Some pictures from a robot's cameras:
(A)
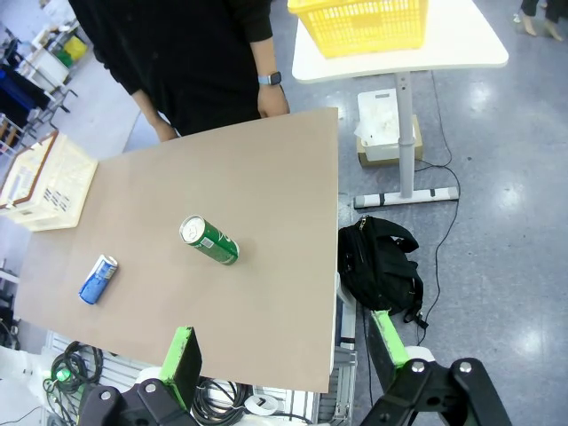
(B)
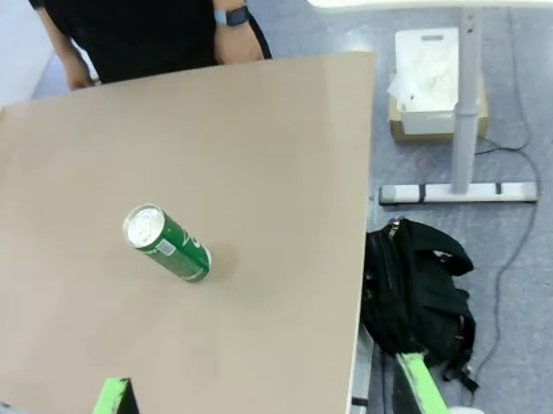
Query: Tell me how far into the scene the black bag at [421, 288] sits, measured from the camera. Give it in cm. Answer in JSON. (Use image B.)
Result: {"answer_cm": 106.0}
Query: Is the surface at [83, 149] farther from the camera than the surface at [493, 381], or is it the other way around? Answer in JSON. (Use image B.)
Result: {"answer": "surface at [493, 381]"}
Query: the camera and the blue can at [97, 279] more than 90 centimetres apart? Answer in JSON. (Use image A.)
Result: {"answer": false}
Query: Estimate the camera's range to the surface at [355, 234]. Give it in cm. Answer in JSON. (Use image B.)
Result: {"answer_cm": 59.1}
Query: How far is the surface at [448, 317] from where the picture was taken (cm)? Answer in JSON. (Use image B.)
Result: {"answer_cm": 111.9}
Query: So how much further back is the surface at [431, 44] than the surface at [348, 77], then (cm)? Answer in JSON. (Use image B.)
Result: {"answer_cm": 89.0}
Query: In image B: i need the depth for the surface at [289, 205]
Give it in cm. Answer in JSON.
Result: {"answer_cm": 63.4}
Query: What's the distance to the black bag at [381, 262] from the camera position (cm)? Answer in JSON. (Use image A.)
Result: {"answer_cm": 105.6}
